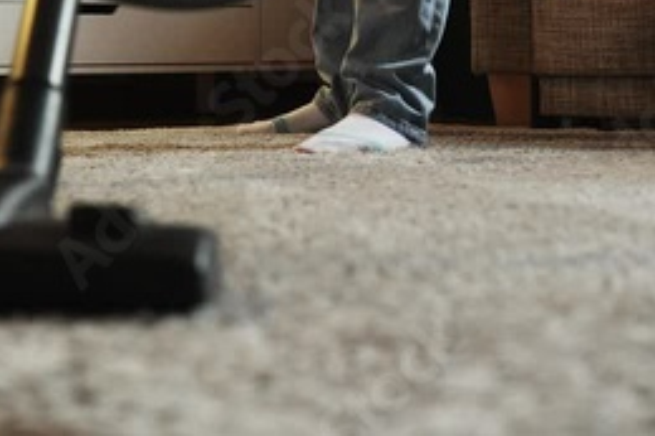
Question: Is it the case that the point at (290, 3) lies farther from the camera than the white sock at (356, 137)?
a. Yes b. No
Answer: a. Yes

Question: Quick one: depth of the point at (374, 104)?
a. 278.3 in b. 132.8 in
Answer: b. 132.8 in

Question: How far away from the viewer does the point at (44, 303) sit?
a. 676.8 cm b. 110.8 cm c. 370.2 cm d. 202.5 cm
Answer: d. 202.5 cm

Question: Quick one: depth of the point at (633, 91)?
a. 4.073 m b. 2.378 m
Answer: a. 4.073 m

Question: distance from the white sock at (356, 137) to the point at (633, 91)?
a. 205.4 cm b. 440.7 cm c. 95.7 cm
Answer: c. 95.7 cm

